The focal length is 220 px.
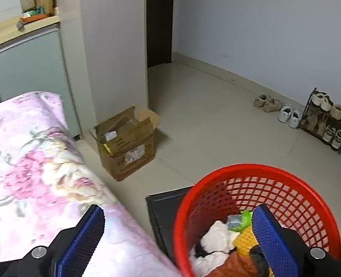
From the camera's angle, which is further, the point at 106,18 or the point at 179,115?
the point at 179,115

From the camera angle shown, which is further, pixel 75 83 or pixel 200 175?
pixel 200 175

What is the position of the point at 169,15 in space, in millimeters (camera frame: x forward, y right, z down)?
(2039, -24, -1274)

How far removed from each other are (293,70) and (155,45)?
53.75 inches

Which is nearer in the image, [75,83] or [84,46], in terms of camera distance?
[84,46]

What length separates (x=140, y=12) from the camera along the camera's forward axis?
2.854 ft

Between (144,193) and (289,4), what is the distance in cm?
166.0

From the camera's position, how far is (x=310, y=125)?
1390 mm

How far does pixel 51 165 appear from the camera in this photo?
25.0 cm

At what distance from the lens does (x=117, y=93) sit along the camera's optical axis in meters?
1.03

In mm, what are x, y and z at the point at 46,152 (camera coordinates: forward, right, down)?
(268, -170, 18)

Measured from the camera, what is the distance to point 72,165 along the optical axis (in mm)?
256

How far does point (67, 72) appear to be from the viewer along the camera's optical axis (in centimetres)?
103.8

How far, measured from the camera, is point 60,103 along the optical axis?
45.4 centimetres

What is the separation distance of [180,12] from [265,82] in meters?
1.12

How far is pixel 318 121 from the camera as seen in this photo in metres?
1.35

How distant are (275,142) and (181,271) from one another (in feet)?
4.47
